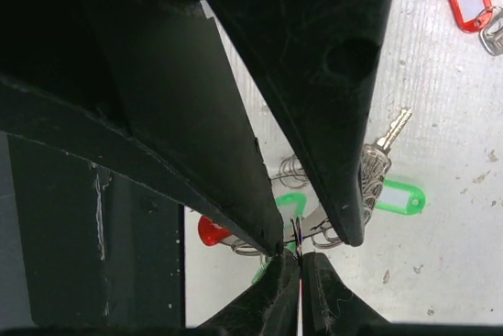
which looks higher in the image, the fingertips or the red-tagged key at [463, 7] the red-tagged key at [463, 7]
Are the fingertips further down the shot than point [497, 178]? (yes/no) yes
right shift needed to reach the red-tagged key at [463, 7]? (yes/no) yes
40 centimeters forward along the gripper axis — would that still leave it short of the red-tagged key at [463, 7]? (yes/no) no
